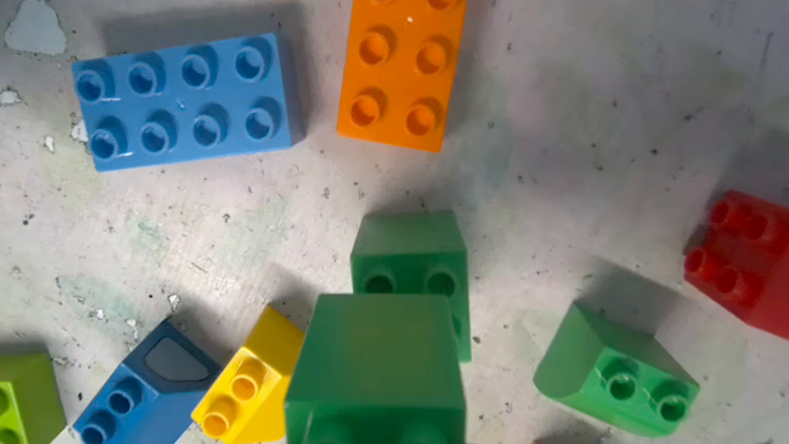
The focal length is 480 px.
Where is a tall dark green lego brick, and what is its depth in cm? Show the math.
Location: (374, 406)
Endpoints: (287, 428), (464, 431)
Apparent span = √((464 − 287)² + (431 − 428)²) = 177 px
True span ≈ 3.0 cm
Distance from the camera = focal length × true span ÷ apparent span = 480 × 3.0 ÷ 177 = 8.1 cm
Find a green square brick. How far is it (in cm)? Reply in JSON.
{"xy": [607, 371], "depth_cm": 14.2}
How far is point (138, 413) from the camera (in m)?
0.158
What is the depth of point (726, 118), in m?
0.153
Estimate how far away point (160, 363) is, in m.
0.164
